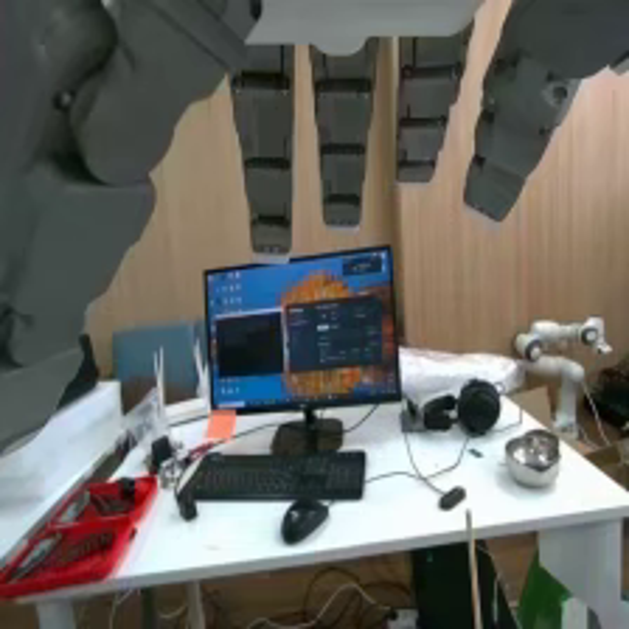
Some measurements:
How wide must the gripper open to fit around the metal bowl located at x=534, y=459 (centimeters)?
10.7 cm wide.
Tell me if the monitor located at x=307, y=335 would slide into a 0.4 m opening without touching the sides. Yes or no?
No.
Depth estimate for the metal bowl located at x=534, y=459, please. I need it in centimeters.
Approximately 80.7 cm.
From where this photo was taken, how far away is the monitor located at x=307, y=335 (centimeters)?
The depth is 108.7 cm.
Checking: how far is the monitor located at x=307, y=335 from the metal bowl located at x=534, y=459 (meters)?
Roughly 0.592 m in a straight line.
